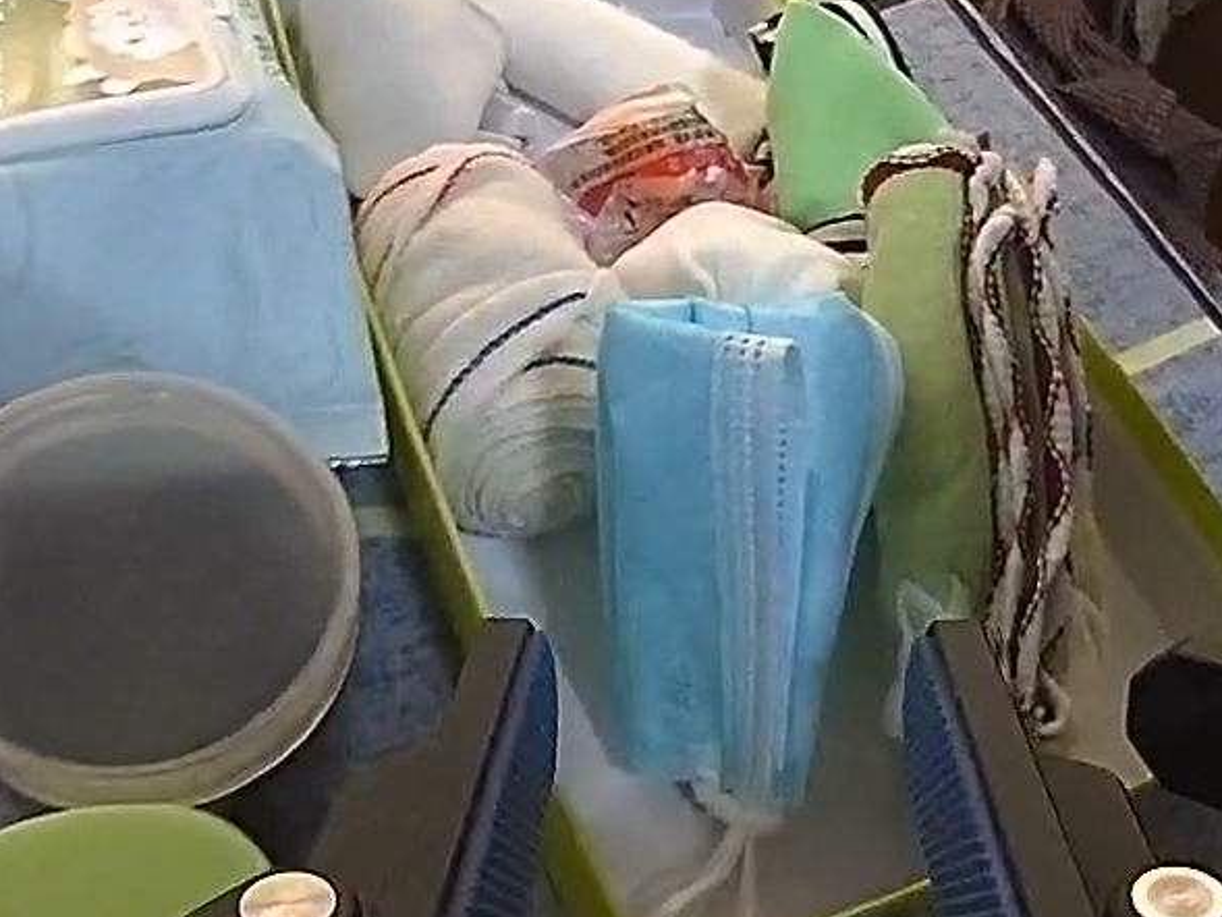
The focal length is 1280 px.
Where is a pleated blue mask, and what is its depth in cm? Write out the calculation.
Pixel: (739, 519)
Endpoints: (598, 549), (857, 549)
Apparent size = 857 - 598 = 259 px
True size ≈ 4.2 cm
Depth = focal length · true size / apparent size = 1280 · 4.2 / 259 = 20.8 cm
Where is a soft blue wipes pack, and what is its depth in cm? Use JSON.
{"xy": [106, 187], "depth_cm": 20.1}
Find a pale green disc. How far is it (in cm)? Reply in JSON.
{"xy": [96, 893], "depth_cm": 13.1}
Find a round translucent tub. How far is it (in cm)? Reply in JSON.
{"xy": [127, 602], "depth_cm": 16.3}
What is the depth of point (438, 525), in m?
0.219
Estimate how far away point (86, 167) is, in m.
0.200
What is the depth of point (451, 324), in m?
0.231
